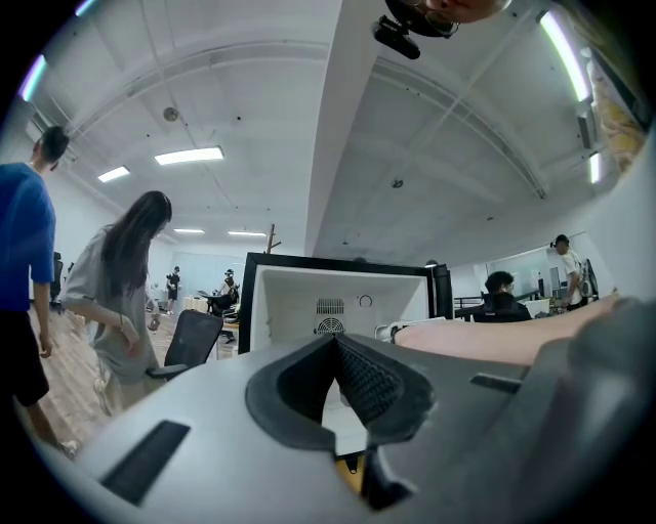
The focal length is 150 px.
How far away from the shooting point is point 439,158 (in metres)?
2.129

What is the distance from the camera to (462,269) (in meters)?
5.185

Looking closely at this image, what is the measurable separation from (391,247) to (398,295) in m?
5.422

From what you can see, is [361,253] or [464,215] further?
[361,253]

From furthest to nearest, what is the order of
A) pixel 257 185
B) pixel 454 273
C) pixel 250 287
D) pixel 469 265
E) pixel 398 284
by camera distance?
pixel 454 273
pixel 469 265
pixel 257 185
pixel 398 284
pixel 250 287

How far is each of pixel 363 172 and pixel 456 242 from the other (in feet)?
15.004

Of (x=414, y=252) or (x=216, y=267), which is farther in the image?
(x=414, y=252)

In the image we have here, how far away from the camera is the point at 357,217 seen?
4.044 metres

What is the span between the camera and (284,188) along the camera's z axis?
3.369 metres

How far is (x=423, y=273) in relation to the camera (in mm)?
337

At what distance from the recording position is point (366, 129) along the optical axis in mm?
1870

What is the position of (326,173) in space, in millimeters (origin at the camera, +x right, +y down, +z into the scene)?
(-29, -745, 1216)

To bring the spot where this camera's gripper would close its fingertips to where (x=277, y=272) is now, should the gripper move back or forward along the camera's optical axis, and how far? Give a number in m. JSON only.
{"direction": "forward", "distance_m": 0.171}

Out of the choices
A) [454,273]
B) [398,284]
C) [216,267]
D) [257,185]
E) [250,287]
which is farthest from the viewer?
[454,273]

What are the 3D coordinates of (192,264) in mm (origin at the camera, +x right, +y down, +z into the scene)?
(-4610, 136, 4173)

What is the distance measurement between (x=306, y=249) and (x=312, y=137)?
215.2 cm

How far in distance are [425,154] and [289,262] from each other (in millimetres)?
3143

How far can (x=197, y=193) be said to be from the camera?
10.263ft

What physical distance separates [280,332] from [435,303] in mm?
416

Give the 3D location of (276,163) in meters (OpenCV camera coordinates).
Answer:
(-1.045, -1.903, 2.634)

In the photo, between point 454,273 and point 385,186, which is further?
point 454,273

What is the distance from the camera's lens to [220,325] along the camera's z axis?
929 mm

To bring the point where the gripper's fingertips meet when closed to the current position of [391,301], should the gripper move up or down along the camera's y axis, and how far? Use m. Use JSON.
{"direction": "down", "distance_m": 0.073}

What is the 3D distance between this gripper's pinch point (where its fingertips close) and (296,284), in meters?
0.279

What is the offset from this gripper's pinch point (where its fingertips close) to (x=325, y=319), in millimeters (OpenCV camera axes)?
(-22, 130, 348)

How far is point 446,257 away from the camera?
556.0 centimetres

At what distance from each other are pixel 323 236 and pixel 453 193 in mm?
3856
